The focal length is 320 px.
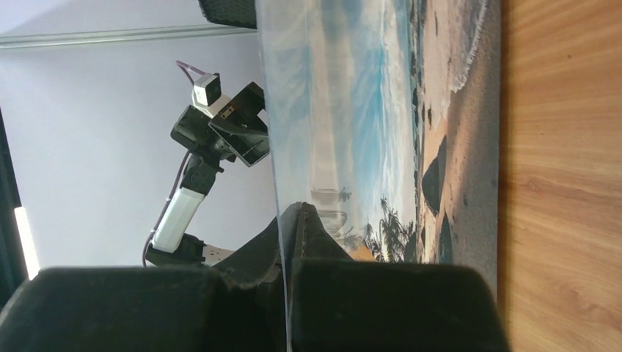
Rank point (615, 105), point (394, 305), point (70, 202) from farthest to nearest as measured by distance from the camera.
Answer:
point (70, 202), point (615, 105), point (394, 305)

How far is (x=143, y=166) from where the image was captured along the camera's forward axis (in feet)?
3.52

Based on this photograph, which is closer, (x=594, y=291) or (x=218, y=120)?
(x=594, y=291)

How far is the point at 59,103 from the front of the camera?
1008 millimetres

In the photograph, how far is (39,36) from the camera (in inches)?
38.45

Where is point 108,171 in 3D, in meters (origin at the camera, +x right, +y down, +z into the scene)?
(-0.673, -0.010, 1.053)

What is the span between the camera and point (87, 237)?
1057 mm

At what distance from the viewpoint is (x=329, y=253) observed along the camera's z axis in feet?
0.28

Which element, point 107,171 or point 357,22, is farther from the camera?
point 107,171

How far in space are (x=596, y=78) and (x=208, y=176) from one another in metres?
0.59

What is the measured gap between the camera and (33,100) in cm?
99.3

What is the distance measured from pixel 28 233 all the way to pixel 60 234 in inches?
3.59

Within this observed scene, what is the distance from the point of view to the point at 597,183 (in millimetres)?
138

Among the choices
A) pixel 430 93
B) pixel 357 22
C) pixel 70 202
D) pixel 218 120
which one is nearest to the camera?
pixel 430 93

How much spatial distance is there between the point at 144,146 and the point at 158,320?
3.855ft

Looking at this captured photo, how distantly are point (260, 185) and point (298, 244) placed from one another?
106.2 cm

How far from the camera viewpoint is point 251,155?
0.52m

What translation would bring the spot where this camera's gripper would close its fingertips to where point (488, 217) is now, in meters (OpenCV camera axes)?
(0.123, 0.010, 0.053)

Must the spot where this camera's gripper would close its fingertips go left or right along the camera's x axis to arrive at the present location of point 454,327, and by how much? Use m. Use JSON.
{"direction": "right", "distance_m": 0.020}

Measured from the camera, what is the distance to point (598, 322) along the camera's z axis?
14.4cm

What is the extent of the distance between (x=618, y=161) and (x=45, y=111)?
1321mm

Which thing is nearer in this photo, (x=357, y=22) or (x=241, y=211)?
(x=357, y=22)

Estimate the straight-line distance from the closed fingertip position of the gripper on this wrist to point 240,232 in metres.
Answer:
1.05

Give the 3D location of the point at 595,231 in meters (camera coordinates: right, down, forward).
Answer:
(0.130, 0.026, 0.141)

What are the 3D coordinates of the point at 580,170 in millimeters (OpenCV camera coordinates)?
(126, -2, 144)

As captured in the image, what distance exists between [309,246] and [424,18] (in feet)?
0.75

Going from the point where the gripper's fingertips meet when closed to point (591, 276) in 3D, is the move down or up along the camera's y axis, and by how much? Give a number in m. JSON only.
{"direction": "down", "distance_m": 0.029}
